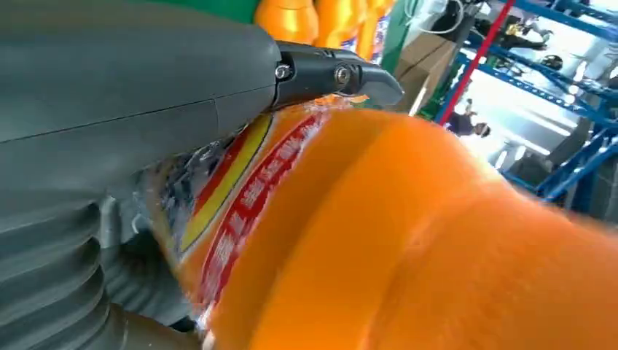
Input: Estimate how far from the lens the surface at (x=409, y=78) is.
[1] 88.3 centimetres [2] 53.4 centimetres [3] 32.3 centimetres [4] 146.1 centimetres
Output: [1] 88.3 centimetres
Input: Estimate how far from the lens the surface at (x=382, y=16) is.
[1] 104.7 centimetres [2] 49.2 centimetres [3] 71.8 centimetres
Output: [2] 49.2 centimetres
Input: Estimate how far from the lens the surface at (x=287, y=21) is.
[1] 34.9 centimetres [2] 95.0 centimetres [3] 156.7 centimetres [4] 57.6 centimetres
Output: [1] 34.9 centimetres
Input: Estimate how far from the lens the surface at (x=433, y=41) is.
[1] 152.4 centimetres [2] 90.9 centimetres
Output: [2] 90.9 centimetres
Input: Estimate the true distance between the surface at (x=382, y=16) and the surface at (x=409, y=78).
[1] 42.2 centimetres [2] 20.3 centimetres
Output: [1] 42.2 centimetres
